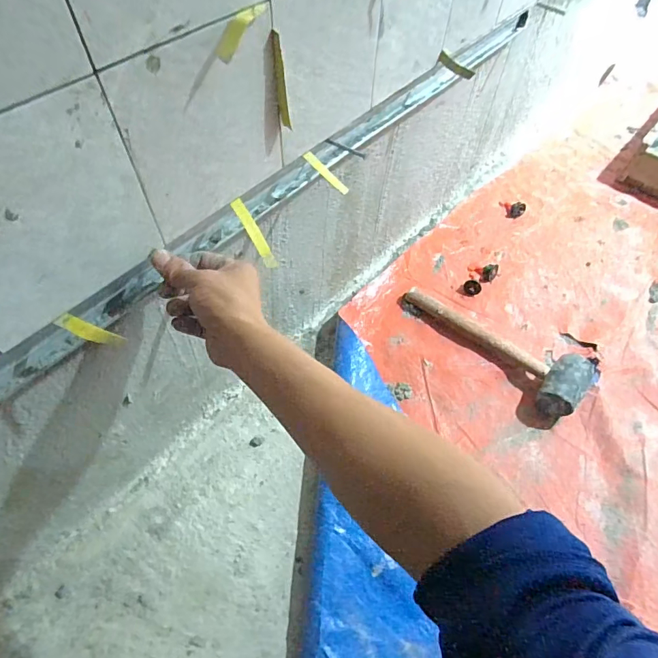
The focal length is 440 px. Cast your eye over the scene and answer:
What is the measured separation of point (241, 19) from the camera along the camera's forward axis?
0.32 m

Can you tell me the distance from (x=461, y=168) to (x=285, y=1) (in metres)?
0.70

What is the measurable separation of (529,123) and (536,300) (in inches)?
22.51

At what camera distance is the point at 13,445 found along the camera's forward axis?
42.4 cm

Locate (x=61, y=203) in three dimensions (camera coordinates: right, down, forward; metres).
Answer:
(-0.181, -0.085, 0.300)

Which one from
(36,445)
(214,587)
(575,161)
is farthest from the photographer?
(575,161)

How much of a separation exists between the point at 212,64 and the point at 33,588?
64.9 centimetres

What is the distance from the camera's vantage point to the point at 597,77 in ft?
4.41

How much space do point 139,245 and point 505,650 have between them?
38.9cm

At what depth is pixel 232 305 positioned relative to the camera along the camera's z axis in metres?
0.35

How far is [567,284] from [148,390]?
809 mm

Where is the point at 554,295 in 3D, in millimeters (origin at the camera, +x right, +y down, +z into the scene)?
(450, -67, 882)

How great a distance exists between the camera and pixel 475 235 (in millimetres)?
964

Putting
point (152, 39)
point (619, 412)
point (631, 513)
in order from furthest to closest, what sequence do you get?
1. point (619, 412)
2. point (631, 513)
3. point (152, 39)

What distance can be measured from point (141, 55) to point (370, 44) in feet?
0.87

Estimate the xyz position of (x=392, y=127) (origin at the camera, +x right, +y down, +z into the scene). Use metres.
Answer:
(0.089, -0.284, 0.625)

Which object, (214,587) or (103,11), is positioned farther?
(214,587)

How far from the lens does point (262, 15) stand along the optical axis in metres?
0.34

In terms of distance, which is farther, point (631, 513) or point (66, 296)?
point (631, 513)

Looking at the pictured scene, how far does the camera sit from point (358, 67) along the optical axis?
0.46 metres

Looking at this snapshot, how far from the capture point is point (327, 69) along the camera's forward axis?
431 millimetres

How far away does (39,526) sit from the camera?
0.53m
